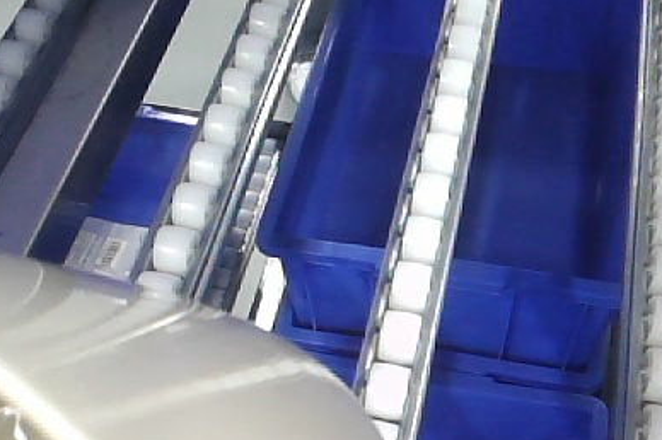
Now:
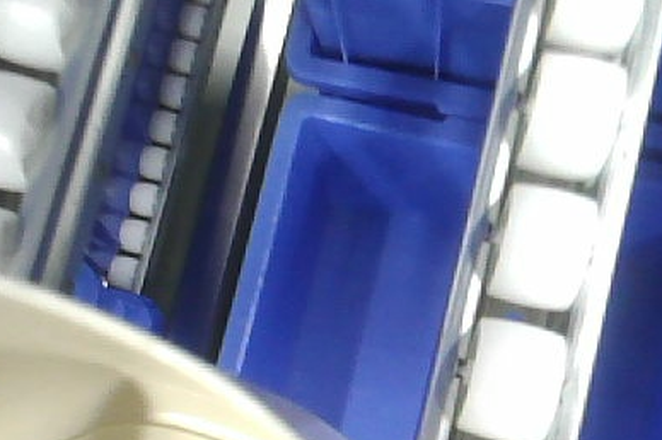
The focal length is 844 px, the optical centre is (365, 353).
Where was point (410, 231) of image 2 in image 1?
out of view
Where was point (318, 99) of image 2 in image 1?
[296, 356]
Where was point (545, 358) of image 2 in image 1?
[394, 385]
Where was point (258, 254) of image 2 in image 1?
out of view
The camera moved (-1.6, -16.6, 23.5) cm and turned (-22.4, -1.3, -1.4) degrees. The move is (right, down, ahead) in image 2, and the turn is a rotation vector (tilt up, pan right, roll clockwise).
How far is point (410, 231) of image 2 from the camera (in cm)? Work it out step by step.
In image 1: out of view, so can't triangulate
Depth ≈ 73.4 cm
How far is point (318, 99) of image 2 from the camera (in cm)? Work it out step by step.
In image 1: (296, 356)
Lens distortion: small
With the camera's turn undone = (296, 356) rotated by (22.4, 1.3, 1.4) degrees = (315, 7)
Disparity in y = 7 - 99 = -92 px
Pixels from centre = 7 - 353 = -346 px
Depth = (focal length · move down - pixels from centre · move ahead) / disparity = (844 · (-16.6) - (-346) · 23.5) / (-92) = (-14010.4 - (-8131)) / (-92) = -5879.4 / (-92) = 63.9 cm
